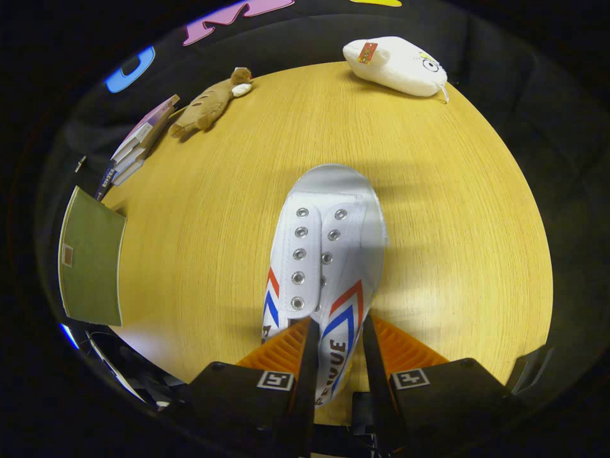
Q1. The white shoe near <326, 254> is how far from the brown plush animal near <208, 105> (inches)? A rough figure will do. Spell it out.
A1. seventeen inches

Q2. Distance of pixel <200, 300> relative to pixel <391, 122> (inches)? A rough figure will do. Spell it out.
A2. fourteen inches

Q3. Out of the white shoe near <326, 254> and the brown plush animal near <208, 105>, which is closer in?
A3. the white shoe

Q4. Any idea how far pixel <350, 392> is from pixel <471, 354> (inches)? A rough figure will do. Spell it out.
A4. five inches

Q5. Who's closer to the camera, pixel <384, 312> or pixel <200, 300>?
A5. pixel <384, 312>

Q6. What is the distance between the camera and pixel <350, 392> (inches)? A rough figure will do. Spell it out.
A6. five inches

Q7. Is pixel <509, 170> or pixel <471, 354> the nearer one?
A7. pixel <471, 354>

